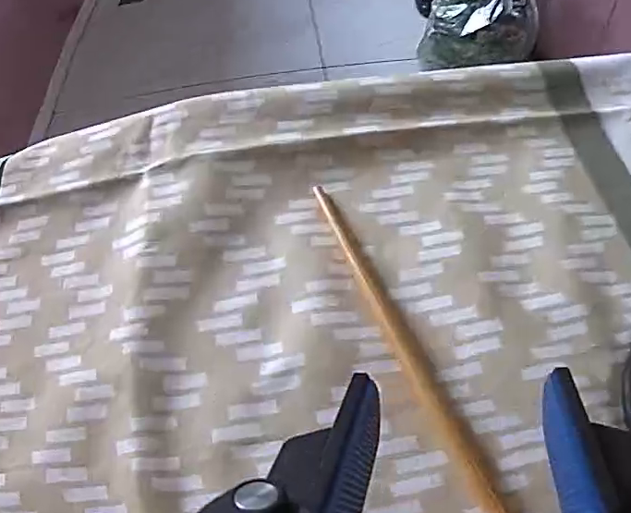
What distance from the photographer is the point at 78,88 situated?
1.530 metres

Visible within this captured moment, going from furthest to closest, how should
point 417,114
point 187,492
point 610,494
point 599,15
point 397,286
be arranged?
point 599,15 > point 417,114 > point 397,286 > point 187,492 > point 610,494

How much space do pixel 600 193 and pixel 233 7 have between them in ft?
5.726

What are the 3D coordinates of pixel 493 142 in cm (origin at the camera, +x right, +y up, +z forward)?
(8.0, 5.2, 24.7)

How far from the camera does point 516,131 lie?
249mm

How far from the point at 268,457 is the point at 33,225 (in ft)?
0.480

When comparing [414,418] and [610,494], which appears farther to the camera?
[414,418]

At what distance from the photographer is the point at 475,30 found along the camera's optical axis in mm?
1180

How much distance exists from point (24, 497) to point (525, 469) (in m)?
0.169

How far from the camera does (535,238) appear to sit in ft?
0.704

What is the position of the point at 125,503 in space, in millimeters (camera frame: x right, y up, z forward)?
(-65, -77, 165)

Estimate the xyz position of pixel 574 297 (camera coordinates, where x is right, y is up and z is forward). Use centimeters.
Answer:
(9.5, -1.6, 19.6)

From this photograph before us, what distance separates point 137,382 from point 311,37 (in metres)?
1.572

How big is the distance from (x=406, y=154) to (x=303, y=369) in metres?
0.108

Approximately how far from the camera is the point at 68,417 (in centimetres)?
18.2

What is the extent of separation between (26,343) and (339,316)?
0.124m

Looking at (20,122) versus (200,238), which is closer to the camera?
(200,238)

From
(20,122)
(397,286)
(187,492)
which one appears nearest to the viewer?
(187,492)

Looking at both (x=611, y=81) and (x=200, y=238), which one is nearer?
(x=200, y=238)

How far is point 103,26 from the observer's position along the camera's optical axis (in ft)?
5.703

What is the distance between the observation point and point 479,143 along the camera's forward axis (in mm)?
247

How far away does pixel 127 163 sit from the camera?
0.245 meters

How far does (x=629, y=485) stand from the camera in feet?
0.233
